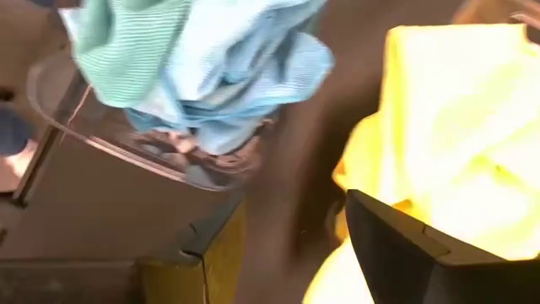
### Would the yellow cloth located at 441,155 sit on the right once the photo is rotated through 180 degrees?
no

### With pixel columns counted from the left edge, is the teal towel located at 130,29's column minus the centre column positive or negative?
negative

